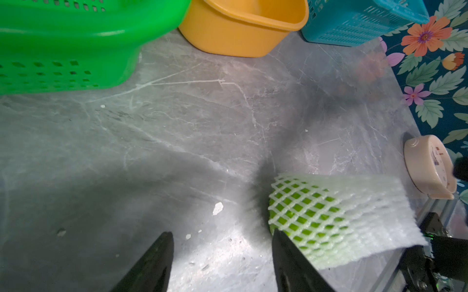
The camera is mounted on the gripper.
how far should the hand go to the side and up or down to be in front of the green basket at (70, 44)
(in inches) left by 2.5, then up by 3.7
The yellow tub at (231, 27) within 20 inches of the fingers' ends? yes
